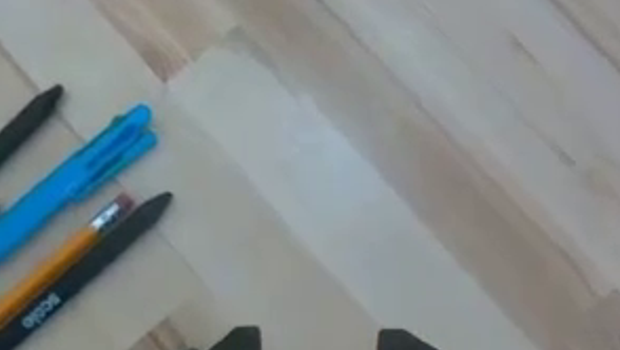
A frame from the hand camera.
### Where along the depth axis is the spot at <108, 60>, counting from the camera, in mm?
About 309 mm from the camera.

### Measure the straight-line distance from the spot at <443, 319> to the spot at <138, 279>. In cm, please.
About 13.0 cm apart.

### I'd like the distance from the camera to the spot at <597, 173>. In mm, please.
It's about 308 mm away.

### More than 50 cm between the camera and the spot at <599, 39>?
nope

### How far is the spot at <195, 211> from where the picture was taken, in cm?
Somewhere near 29.4 cm.

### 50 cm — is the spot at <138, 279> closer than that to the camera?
yep

